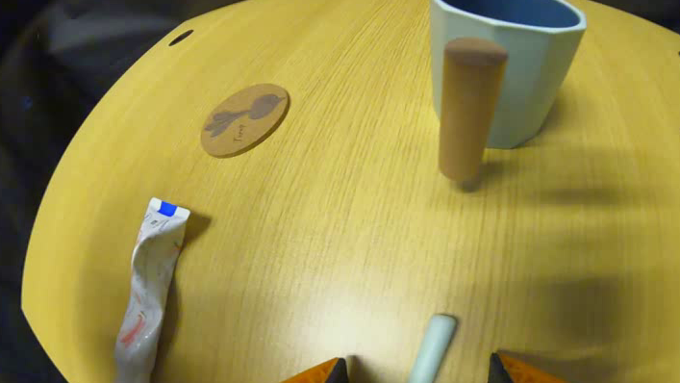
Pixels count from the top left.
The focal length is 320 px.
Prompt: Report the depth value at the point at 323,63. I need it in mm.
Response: 261

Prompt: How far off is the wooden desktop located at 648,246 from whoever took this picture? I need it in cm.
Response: 11.3

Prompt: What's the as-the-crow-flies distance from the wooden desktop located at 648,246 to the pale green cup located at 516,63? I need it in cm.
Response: 14.8

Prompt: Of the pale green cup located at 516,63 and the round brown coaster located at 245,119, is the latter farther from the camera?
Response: yep

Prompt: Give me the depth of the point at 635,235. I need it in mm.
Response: 120

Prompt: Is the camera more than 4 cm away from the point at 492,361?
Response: yep

